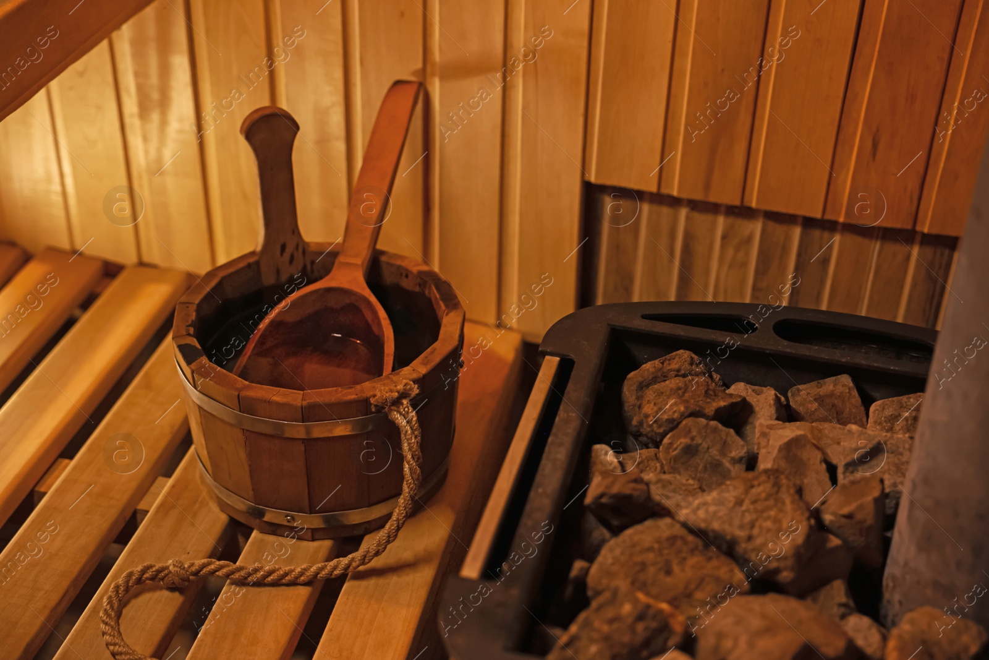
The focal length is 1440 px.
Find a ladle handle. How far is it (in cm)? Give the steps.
Location: (378, 173)
Edges: (350, 264), (405, 80)
Apparent span = sqrt((405 - 350)^2 + (264 - 80)^2) = 192 px
Real span ≈ 18.2 cm
Distance = focal length * real span / apparent span = 1440 * 18.2 / 192 = 136.5 cm
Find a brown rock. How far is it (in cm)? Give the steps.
Location: (665, 567)
Edges: (598, 557), (748, 583)
Apparent span = sqrt((748 - 598)^2 + (583 - 557)^2) = 152 px
Real span ≈ 10.7 cm
Distance = focal length * real span / apparent span = 1440 * 10.7 / 152 = 101.4 cm
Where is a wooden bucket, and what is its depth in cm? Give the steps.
Location: (314, 427)
Edges: (288, 156), (321, 536)
Apparent span = sqrt((321 - 288)^2 + (536 - 156)^2) = 381 px
Real span ≈ 33.5 cm
Distance = focal length * real span / apparent span = 1440 * 33.5 / 381 = 126.6 cm
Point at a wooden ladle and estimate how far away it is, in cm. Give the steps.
Location: (340, 298)
Edges: (311, 387), (394, 84)
Apparent span = sqrt((394 - 311)^2 + (387 - 84)^2) = 314 px
Real span ≈ 29.0 cm
Distance = focal length * real span / apparent span = 1440 * 29.0 / 314 = 133.0 cm
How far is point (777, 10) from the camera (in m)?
1.264
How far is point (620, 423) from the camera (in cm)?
119.1
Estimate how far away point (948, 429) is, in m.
0.958
